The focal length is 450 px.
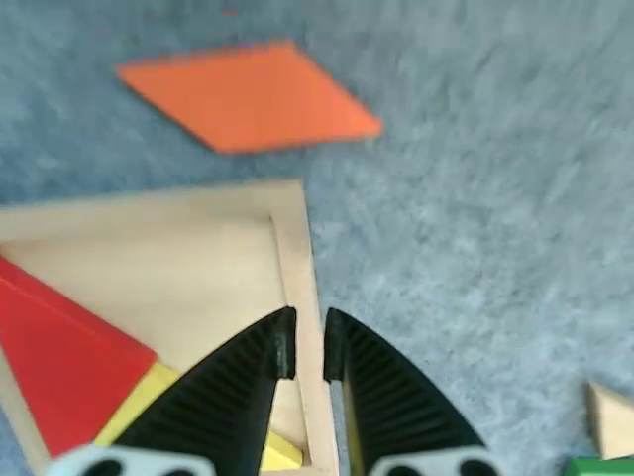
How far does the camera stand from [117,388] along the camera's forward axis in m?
0.166

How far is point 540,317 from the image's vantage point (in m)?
0.160

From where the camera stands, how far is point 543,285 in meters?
0.155

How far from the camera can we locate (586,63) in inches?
5.05

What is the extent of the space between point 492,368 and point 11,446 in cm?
20.2

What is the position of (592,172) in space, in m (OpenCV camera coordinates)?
(0.082, -0.021, 0.140)

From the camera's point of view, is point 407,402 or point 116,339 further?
point 116,339

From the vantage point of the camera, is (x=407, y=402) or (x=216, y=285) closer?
(x=407, y=402)

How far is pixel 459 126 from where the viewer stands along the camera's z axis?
136mm

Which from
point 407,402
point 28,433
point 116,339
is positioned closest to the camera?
point 407,402

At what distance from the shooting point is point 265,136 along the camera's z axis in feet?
0.429

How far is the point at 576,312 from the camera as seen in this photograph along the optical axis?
159 millimetres

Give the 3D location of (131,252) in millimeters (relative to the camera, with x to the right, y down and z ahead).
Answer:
(-67, 5, 152)

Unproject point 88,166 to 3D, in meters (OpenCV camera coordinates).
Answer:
(-0.077, -0.023, 0.144)

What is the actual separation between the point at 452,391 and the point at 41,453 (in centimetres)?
17.1

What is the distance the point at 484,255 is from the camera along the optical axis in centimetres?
15.1

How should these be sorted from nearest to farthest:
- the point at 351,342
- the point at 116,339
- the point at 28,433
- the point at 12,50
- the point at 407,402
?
the point at 407,402, the point at 351,342, the point at 12,50, the point at 116,339, the point at 28,433

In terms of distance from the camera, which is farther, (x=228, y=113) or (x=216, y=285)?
(x=216, y=285)

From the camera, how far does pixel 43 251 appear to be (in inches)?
6.00

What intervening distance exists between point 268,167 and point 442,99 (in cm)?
5.7

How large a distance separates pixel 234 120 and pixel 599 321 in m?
0.142

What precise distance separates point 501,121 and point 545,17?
0.029 m

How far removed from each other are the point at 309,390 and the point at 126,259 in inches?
3.26
